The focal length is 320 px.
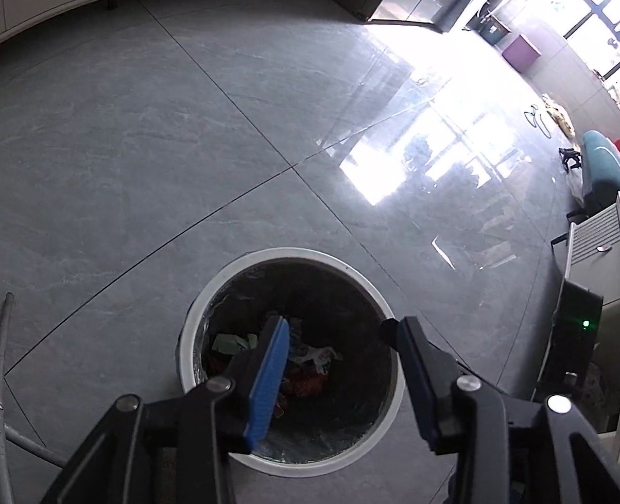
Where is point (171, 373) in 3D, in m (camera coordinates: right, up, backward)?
(-0.240, -0.207, -0.476)

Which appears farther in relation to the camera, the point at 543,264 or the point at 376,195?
the point at 543,264

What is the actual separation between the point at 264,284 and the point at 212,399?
0.961ft

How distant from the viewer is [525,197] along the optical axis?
1.185 m

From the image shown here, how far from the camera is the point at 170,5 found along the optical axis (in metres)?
0.841

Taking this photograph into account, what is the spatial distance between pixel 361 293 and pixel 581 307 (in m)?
0.261

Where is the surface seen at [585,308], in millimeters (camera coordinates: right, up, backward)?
(146, -33, -120)

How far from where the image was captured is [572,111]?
228.9 cm

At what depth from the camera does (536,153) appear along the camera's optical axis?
4.963 ft

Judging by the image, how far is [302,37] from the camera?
1013mm

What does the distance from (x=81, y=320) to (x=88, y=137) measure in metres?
0.415

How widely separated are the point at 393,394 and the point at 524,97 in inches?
111.58

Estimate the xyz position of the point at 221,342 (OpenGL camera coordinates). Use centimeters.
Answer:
(-12.6, -12.7, -42.1)

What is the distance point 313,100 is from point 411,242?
50.6 centimetres

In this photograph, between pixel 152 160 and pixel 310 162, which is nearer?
pixel 152 160

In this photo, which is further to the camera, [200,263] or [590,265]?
[590,265]

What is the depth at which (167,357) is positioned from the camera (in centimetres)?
48.5

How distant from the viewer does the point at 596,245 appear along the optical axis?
76.5 centimetres

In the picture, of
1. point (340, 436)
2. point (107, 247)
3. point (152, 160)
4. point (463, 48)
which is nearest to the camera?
point (340, 436)

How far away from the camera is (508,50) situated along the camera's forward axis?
89.81 inches

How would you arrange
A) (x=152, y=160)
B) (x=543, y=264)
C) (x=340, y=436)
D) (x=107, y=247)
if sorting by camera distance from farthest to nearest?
(x=543, y=264)
(x=152, y=160)
(x=107, y=247)
(x=340, y=436)

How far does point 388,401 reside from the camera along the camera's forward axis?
1.030 ft

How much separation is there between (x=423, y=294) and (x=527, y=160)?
126.1 centimetres
